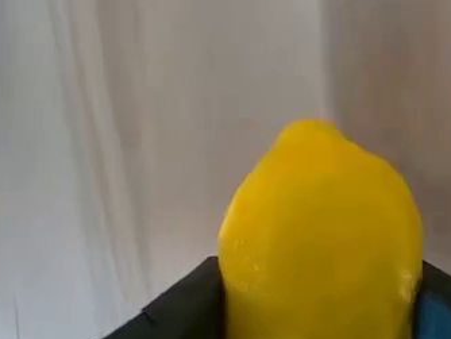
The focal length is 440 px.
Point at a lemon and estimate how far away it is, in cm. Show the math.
Position in the image: (320, 231)
Endpoints: (223, 277), (419, 277)
Span in the image = 419 - 223 = 196 px
Actual span ~ 3.9 cm
Distance = focal length * actual span / span in the image = 440 * 3.9 / 196 = 8.8 cm
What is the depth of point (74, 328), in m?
0.158
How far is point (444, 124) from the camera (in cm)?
13.8
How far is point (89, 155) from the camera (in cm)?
14.8
